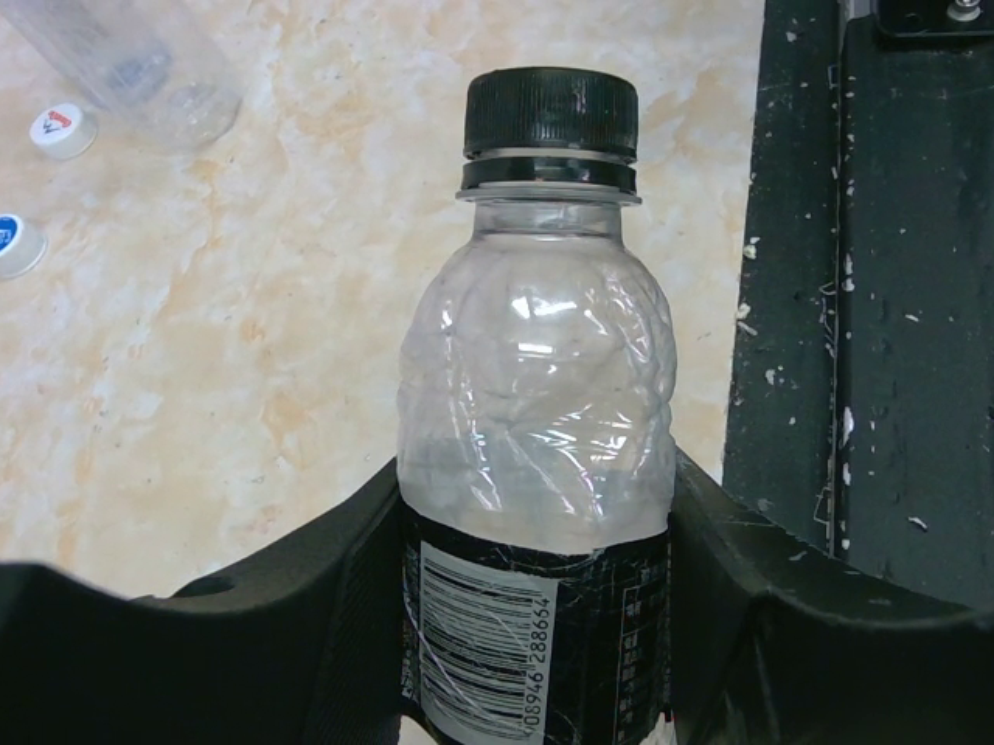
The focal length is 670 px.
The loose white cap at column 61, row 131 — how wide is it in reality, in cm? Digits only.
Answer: 3.2
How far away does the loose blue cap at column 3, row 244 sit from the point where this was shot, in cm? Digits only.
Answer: 33.1
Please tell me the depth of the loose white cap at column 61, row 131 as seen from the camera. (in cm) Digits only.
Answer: 36.7
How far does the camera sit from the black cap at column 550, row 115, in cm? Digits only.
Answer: 10.4
